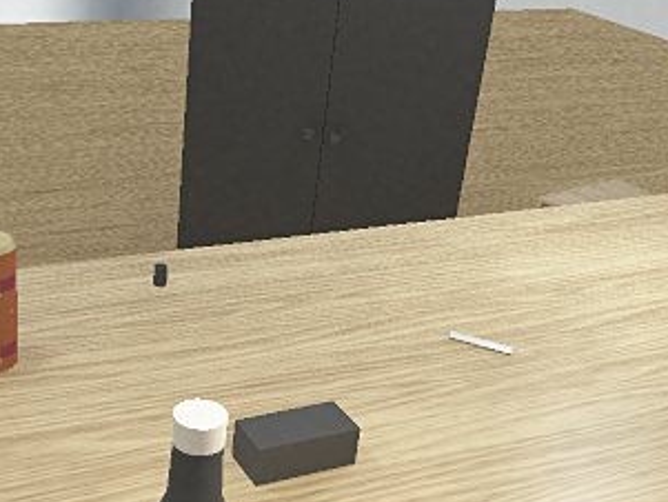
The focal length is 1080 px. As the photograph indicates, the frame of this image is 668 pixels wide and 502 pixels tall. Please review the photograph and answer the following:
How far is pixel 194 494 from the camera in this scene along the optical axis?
58.7 centimetres

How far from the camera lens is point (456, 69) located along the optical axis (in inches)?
99.32

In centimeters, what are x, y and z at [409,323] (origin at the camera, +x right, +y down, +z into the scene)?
(8.3, 8.1, 121.9)

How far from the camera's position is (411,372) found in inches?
44.07

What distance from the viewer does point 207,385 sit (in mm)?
1045

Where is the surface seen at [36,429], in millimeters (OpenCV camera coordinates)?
(-266, 161, 939)

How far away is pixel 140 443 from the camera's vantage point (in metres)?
0.94

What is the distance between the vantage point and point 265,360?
3.616 feet

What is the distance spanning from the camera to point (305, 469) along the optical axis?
3.046ft

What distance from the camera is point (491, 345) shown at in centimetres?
118.0

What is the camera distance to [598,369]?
1.17 m

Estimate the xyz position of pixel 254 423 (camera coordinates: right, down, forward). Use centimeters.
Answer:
(-6.9, 14.9, 92.7)
